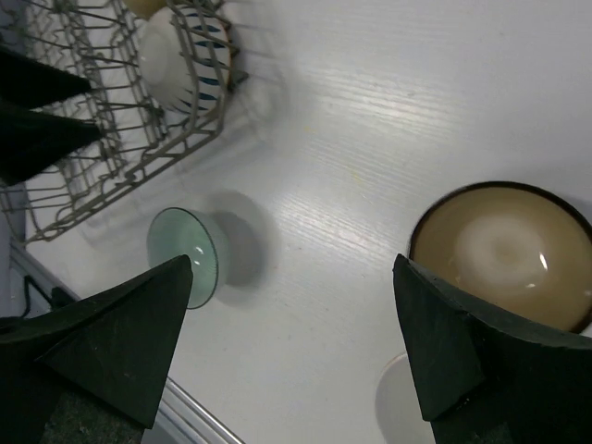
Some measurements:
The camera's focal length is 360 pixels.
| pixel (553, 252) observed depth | 25.0 centimetres |
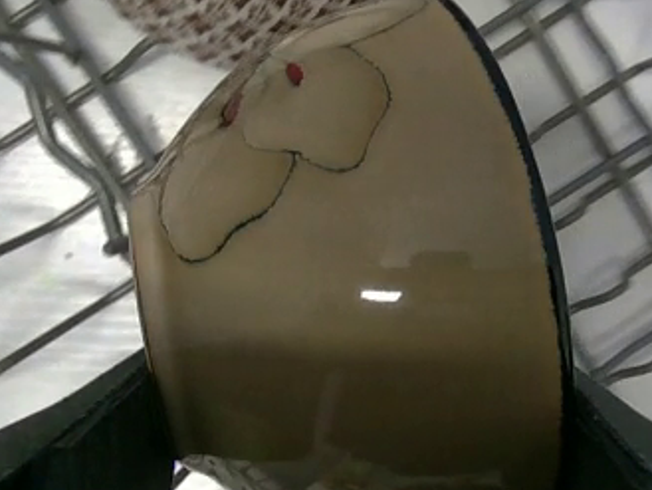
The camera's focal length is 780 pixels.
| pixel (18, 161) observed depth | 25.8 centimetres |
